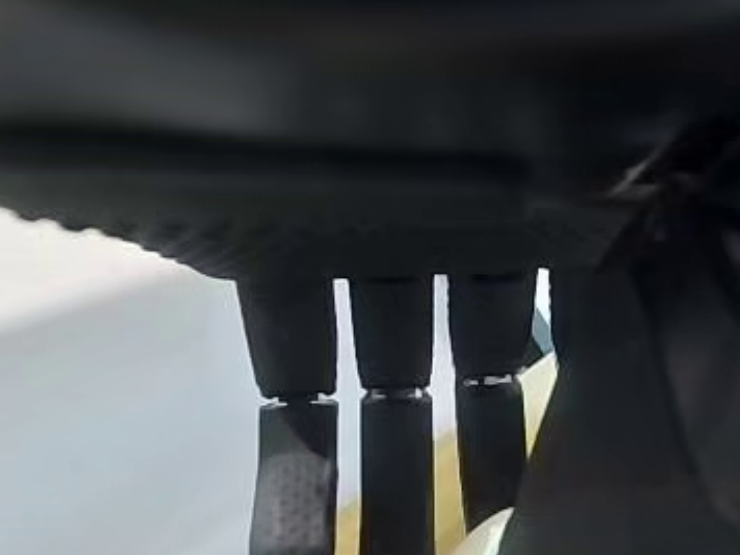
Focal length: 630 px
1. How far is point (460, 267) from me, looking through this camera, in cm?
About 8.4 cm.
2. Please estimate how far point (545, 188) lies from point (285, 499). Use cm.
It's about 9.1 cm.
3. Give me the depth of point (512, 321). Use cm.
About 12.0 cm from the camera.
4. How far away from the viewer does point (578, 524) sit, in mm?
It's roughly 64 mm from the lens.
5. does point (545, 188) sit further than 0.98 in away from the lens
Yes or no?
Yes
